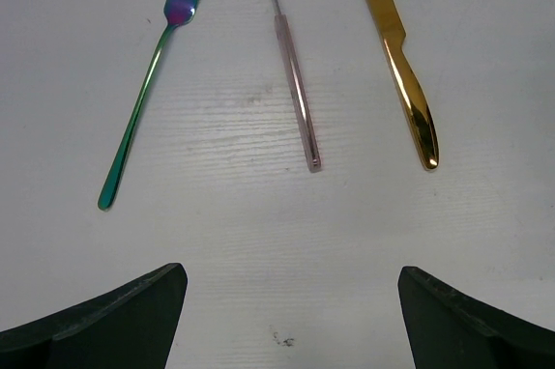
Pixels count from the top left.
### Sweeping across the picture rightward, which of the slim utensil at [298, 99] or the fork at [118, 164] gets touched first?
the fork

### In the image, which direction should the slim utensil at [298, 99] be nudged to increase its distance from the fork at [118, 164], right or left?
right

